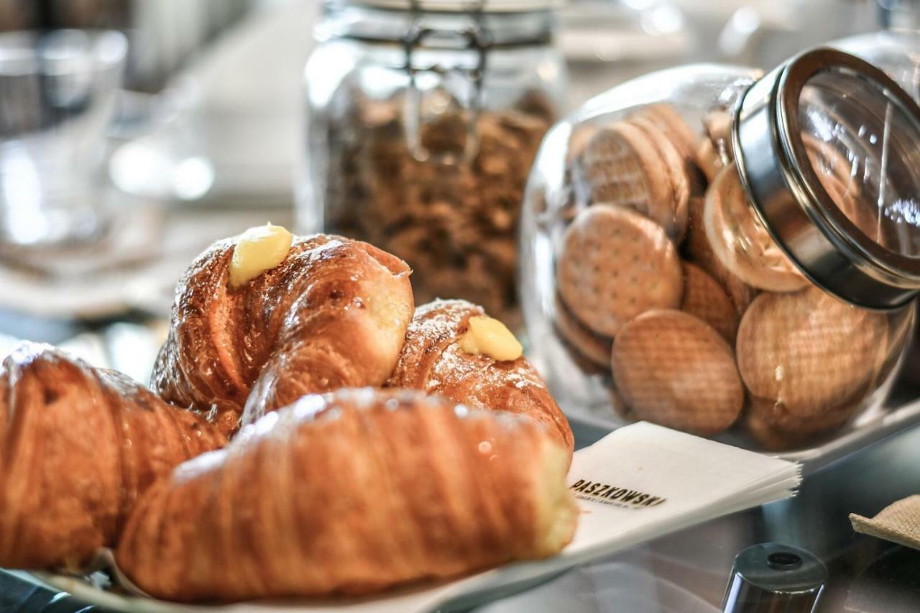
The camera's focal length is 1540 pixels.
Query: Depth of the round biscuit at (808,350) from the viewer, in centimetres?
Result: The depth is 62.6 cm.
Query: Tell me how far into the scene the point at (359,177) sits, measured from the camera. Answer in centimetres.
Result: It's roughly 81.2 cm from the lens.
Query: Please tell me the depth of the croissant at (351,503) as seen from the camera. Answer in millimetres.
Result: Somewhere near 482 mm.
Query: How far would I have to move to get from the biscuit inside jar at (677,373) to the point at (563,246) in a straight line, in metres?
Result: Straight line: 0.085 m.
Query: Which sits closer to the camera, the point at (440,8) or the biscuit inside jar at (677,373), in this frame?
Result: The nearer one is the biscuit inside jar at (677,373).
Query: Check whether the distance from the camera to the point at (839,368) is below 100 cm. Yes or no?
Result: yes
